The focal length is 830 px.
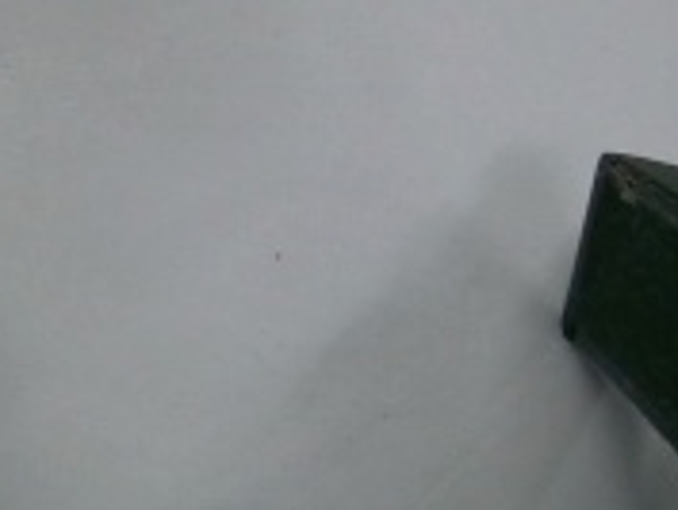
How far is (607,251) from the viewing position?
0.093 metres

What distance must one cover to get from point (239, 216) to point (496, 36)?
0.159 ft

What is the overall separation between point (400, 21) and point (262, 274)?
0.045 m

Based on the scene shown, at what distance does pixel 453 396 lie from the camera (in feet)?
0.344

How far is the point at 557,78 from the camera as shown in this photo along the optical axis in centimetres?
12.6

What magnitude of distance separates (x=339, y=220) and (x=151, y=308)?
27 mm

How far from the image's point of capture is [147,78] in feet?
0.366

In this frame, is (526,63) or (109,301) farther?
(526,63)

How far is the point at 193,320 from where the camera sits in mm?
100

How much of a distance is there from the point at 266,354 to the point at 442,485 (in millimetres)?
24

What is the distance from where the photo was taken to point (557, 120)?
0.406 ft

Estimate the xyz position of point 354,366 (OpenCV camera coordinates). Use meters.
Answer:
(0.001, 0.013, 0.103)

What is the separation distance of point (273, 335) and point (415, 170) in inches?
1.21

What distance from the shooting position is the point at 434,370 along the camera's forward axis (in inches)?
4.15

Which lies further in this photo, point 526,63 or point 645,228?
point 526,63

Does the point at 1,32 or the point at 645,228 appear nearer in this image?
the point at 645,228

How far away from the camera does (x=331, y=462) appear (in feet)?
0.322

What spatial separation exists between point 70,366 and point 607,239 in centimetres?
6.0

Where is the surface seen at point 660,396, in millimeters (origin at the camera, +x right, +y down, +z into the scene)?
(30, 13, 88)

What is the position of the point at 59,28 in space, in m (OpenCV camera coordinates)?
(-0.039, -0.032, 0.111)

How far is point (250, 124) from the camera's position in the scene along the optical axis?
112 millimetres
